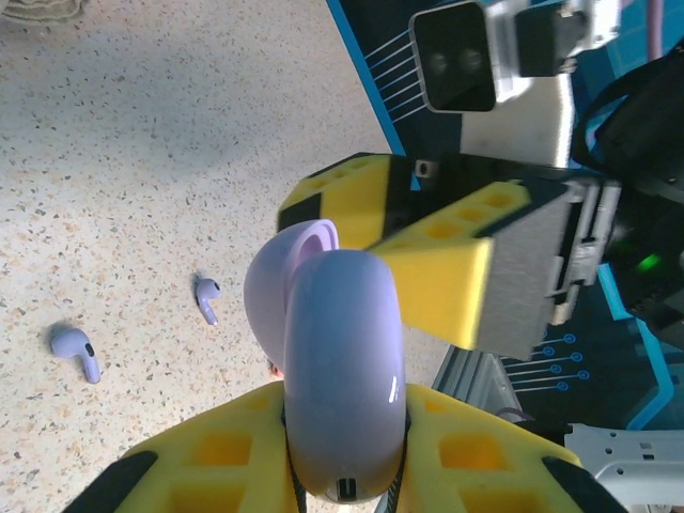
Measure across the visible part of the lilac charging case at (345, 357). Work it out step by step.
Actual span ≈ 1.9 cm
Endpoints: (284, 373), (401, 344)
Apparent span = √((401 − 284)² + (373 − 344)²) = 121 px
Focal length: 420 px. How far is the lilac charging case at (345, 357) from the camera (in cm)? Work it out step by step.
Depth = focal length × actual span ÷ apparent span = 420 × 1.9 ÷ 121 = 6.6 cm
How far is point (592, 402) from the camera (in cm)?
71.2
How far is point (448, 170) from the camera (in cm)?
19.1
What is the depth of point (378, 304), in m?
0.067
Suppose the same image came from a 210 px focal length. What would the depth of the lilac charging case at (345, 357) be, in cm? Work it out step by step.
Depth = focal length × actual span ÷ apparent span = 210 × 1.9 ÷ 121 = 3.3 cm
